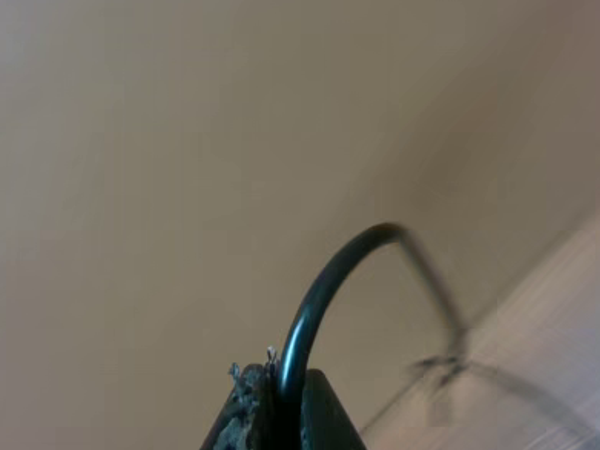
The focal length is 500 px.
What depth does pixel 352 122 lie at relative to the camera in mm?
388

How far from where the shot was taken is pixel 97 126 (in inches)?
12.90

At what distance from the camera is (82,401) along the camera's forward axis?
45.2 cm

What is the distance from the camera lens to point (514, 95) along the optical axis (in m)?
0.423

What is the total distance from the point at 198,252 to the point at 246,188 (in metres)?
0.068

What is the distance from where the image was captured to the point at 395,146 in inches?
16.22

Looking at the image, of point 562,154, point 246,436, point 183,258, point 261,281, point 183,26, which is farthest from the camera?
point 562,154

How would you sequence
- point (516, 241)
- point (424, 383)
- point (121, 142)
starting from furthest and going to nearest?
point (424, 383)
point (516, 241)
point (121, 142)

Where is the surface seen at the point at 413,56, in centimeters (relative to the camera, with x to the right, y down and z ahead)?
(8.6, -12.8, 37.5)

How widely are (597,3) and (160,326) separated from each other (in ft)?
1.495

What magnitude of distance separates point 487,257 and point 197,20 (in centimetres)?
37.0

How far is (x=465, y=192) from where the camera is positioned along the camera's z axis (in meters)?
0.463

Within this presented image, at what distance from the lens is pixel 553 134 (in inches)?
18.06

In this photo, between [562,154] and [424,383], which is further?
[424,383]

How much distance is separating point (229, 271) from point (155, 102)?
0.519 feet

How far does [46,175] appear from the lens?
33.4 cm

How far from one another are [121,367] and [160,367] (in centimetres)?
3.4

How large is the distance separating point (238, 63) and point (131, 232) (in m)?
0.150

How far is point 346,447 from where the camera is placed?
0.064 meters

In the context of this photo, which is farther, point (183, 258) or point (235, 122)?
point (183, 258)

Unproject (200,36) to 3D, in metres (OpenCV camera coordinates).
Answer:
(-0.065, -0.123, 0.319)

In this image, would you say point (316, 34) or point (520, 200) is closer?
point (316, 34)

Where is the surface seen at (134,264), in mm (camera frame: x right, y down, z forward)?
(-131, 31, 392)
